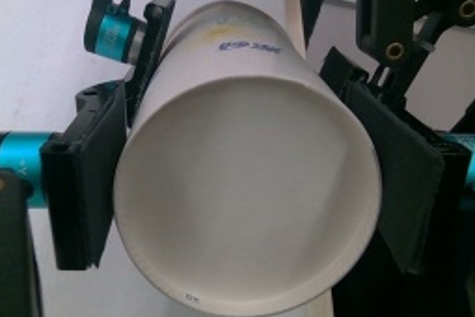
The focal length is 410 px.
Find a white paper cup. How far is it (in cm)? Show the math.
Position in the image: (246, 183)
Edge pixels: (137, 118), (374, 227)
Size in pixels = √((374 - 137)² + (227 - 118)²) = 261 px
True size ≈ 5.2 cm
Depth = focal length · true size / size in pixels = 410 · 5.2 / 261 = 8.2 cm
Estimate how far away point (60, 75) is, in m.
0.22
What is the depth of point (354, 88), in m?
0.10
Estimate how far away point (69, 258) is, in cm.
7.8
